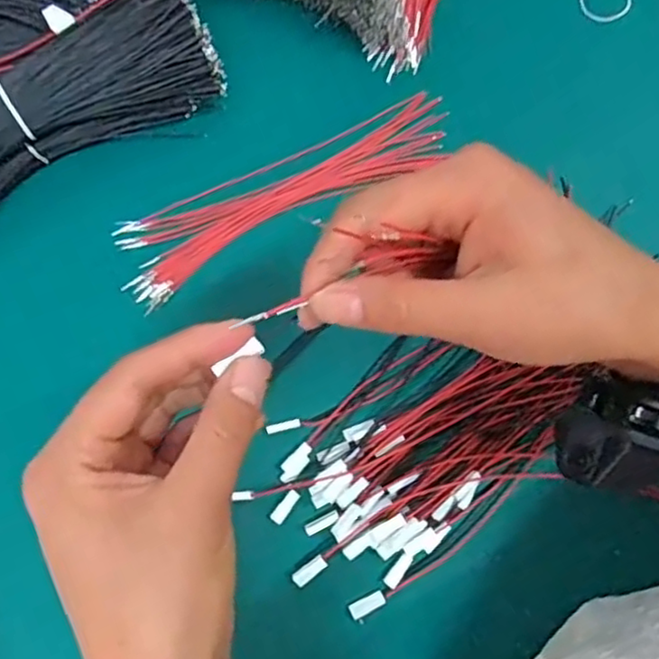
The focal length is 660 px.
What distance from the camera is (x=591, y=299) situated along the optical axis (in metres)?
0.21

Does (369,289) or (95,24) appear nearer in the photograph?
(369,289)

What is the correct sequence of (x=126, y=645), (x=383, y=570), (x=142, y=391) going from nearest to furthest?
(x=126, y=645), (x=142, y=391), (x=383, y=570)

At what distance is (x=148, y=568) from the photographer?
201mm

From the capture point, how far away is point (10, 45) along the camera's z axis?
15.62 inches

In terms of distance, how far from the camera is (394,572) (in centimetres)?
35.9

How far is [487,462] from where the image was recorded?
370 mm

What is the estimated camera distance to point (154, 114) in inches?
16.62

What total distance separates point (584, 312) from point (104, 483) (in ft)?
0.53

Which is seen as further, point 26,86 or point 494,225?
point 26,86

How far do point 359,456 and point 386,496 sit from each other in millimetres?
27

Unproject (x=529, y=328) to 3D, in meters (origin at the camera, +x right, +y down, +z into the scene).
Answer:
(0.066, 0.000, 0.217)

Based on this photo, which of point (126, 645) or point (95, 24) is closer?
point (126, 645)

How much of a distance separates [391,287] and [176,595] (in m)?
0.12

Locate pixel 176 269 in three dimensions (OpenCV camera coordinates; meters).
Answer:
(-0.095, -0.037, 0.409)

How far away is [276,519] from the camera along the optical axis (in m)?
0.37

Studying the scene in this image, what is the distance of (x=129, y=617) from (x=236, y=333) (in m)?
0.10

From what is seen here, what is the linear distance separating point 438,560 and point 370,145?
26.1 centimetres

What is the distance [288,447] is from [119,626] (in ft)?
0.59

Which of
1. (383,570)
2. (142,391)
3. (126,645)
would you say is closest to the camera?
(126,645)

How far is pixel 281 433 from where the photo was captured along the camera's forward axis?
1.243ft

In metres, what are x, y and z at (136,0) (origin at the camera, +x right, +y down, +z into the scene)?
(-0.112, -0.191, 0.383)

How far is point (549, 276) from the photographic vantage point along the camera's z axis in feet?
0.69
